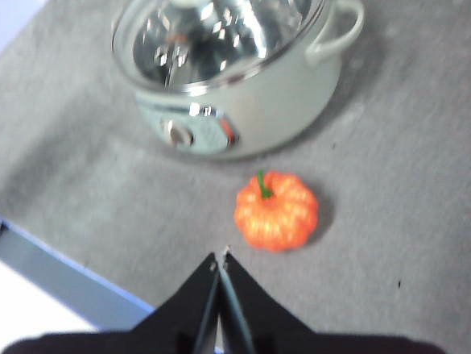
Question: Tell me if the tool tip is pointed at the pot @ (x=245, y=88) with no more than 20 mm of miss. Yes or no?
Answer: no

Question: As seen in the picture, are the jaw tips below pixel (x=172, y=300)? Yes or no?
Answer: No.

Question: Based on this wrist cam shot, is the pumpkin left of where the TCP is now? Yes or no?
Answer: no

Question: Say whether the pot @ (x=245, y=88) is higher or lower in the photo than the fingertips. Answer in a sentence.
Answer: The pot @ (x=245, y=88) is higher in the photo.

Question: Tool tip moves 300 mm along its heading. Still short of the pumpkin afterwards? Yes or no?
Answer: no

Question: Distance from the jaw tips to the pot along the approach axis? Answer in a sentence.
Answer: For the fingertips to be even with the pot, the arm must advance 228 mm.

